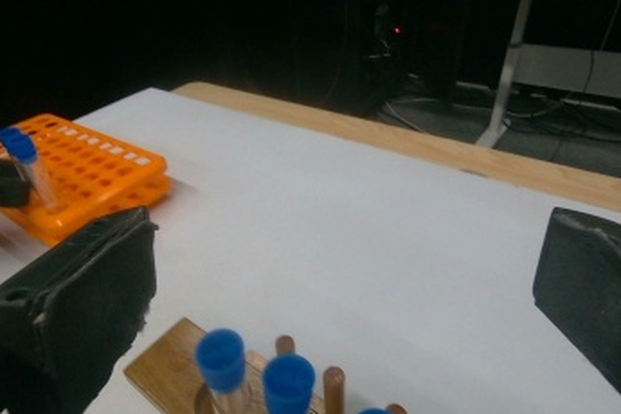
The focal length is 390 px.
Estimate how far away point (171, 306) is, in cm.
30.3
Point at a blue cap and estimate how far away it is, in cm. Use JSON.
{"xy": [220, 357], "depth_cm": 12.9}
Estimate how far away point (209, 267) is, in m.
0.34
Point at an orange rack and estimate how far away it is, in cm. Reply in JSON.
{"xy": [108, 177], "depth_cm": 37.2}
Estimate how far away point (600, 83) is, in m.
1.40
